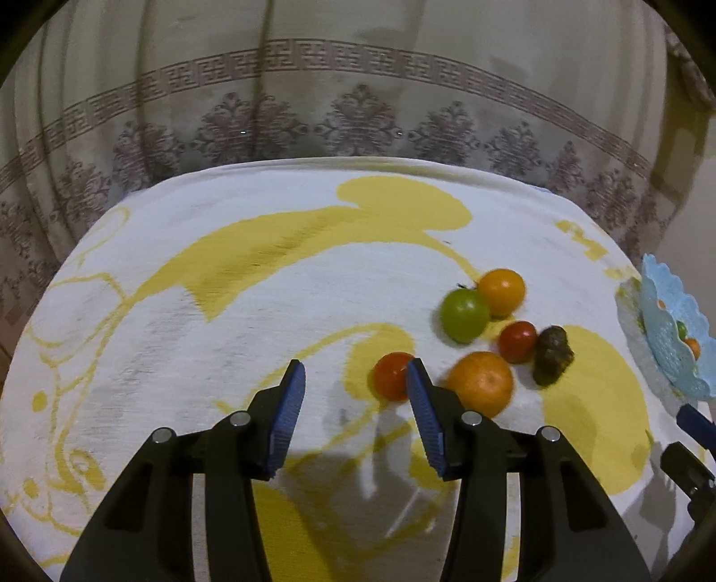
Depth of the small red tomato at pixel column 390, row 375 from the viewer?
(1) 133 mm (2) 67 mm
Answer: (1) 133 mm
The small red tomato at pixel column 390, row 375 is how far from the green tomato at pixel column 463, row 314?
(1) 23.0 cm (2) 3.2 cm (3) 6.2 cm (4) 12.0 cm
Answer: (3) 6.2 cm
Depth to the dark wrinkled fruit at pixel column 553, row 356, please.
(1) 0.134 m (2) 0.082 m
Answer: (1) 0.134 m
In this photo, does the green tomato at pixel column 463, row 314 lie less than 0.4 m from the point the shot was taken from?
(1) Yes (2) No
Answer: (1) Yes
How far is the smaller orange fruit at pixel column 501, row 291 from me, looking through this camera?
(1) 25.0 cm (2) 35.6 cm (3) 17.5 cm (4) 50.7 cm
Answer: (3) 17.5 cm
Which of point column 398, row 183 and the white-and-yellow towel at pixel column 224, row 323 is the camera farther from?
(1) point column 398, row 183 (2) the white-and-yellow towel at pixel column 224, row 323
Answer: (1) point column 398, row 183
